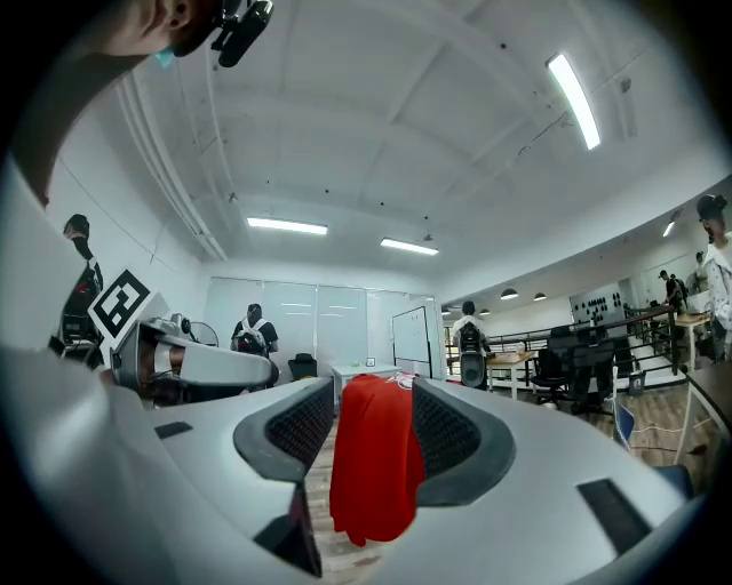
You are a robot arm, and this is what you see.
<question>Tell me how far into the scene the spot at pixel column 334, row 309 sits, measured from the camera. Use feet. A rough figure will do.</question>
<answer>About 12 feet.</answer>
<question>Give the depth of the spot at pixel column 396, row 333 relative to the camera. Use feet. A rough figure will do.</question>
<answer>About 12 feet.</answer>
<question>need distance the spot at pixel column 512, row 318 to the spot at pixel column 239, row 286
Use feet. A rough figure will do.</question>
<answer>About 32 feet.</answer>
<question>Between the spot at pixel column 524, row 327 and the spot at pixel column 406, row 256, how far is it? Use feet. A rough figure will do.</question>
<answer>About 20 feet.</answer>
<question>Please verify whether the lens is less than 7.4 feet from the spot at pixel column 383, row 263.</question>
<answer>No.</answer>
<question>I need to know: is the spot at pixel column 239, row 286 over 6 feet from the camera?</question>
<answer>Yes.</answer>
